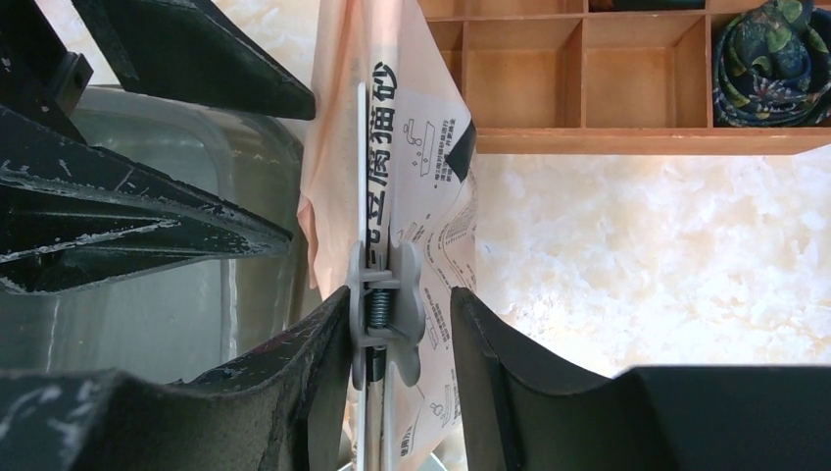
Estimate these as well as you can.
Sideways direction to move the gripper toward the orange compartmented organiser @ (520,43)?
Right.
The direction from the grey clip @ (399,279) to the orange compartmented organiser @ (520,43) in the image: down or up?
Up.
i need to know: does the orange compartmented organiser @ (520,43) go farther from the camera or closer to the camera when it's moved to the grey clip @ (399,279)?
Closer.
